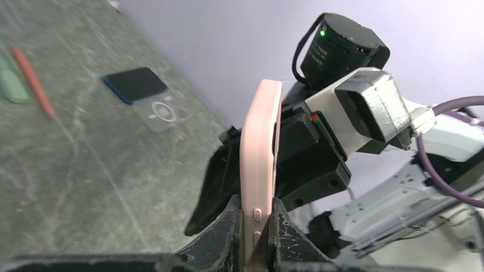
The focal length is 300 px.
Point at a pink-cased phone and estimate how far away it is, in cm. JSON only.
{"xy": [258, 139], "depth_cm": 10.3}
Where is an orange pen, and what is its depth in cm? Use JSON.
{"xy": [25, 67], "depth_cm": 44.8}
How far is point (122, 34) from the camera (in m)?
0.707
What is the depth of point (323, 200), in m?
0.937
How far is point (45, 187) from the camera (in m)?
0.379
